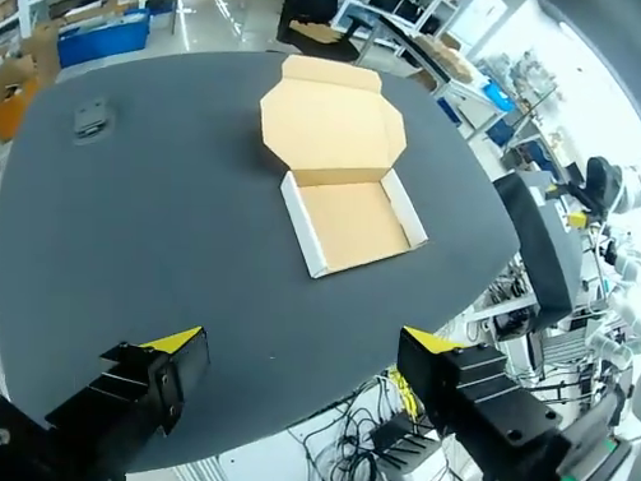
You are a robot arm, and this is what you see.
> Give the depth of the box seen at (348, 212) relative to the camera.
Depth: 16 inches.
> Give the depth of point (472, 204) relative to the camera.
Depth: 24 inches.
> Give the depth of point (419, 55) relative to the camera.
Depth: 49 inches.
> Give the depth of point (140, 49) relative to the camera.
Depth: 52 inches.
> Give the depth of point (395, 380) relative to the camera.
Depth: 42 inches.
> Give the depth of point (312, 120) relative to the camera.
Depth: 14 inches.
> Checking: how far is point (209, 310) from my camera right now?
11 inches or so.
